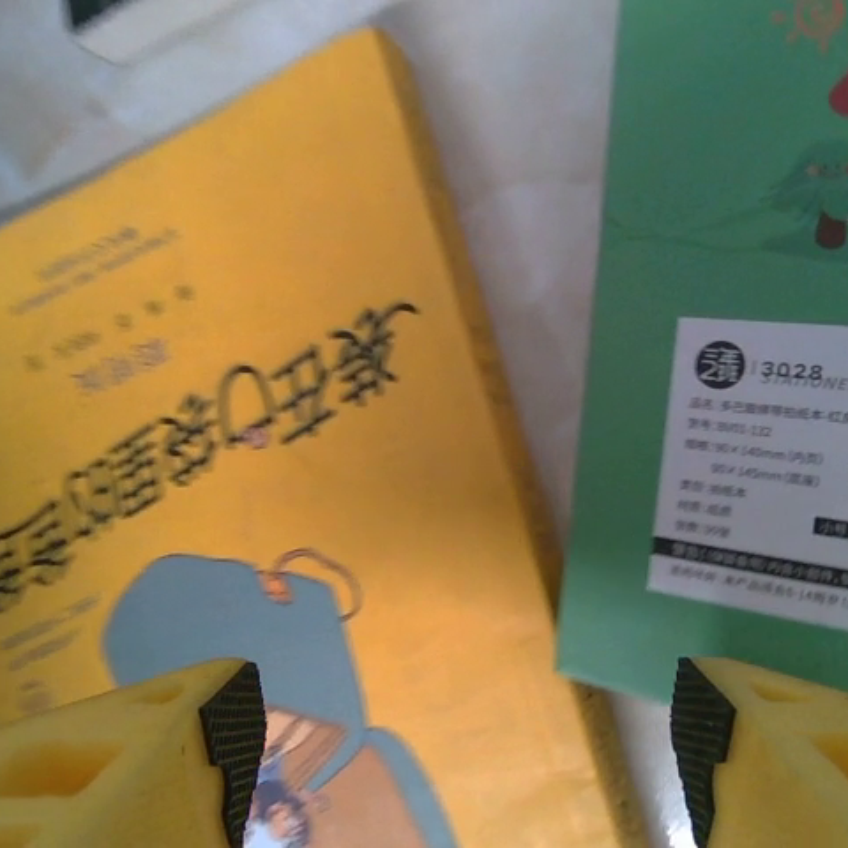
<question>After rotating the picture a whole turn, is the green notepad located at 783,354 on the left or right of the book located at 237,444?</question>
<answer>right</answer>
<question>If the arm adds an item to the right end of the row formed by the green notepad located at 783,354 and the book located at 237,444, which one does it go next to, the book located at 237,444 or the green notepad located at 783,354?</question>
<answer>the green notepad</answer>
